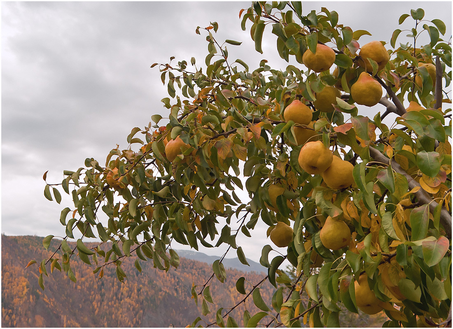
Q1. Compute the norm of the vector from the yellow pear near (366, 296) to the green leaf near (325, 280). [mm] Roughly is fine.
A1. 114 millimetres.

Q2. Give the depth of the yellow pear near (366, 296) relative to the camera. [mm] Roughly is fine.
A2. 1036 millimetres.

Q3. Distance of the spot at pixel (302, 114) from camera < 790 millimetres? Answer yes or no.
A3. No.

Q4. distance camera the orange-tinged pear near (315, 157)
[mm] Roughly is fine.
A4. 1006 millimetres.

